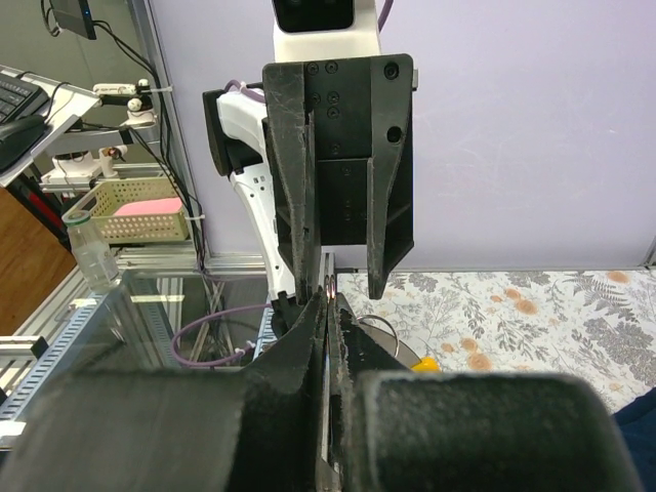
Looking at this photo, what's the depth of the spot at pixel (286, 150)?
approx. 193 millimeters
Please tell me whether the spot at pixel (571, 281) or the spot at pixel (34, 280) is farther from the camera.
the spot at pixel (34, 280)
distance from camera to the spot at pixel (155, 54)?
approx. 676 millimeters
Checking: how far is the spot at pixel (558, 325) from my camera right now?
approx. 710 millimeters
Checking: how far is the spot at pixel (324, 106) from my camera right now?
approx. 208 millimeters
In this picture, how far from the camera is the spot at pixel (141, 465)?
approx. 30 millimeters
